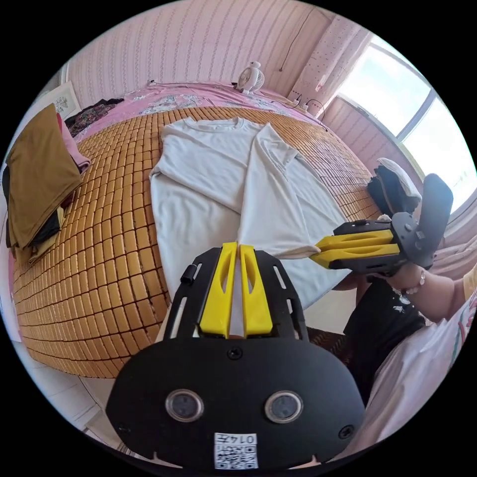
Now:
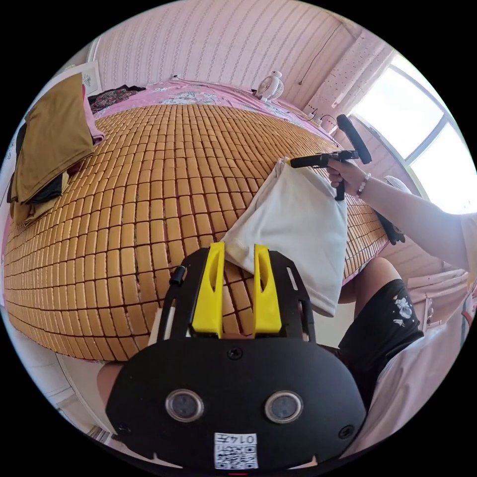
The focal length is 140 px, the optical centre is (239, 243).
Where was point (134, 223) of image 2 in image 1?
[137, 250]
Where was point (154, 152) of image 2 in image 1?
[142, 172]
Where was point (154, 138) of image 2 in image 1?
[139, 156]
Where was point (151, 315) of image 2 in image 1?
hidden
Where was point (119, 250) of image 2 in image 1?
[129, 278]
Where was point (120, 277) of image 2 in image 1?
[135, 302]
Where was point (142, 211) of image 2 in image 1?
[142, 238]
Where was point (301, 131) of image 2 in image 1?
[287, 120]
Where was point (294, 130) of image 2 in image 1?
[281, 120]
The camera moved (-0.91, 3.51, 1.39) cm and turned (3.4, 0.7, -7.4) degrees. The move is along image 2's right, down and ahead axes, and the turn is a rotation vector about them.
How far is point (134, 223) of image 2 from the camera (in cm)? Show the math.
Same point in image 1: (137, 250)
Lens distortion: too large to triangulate
Depth ≈ 19.3 cm
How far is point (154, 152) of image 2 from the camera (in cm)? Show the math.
Same point in image 1: (142, 172)
Lens distortion: too large to triangulate
Depth ≈ 26.4 cm
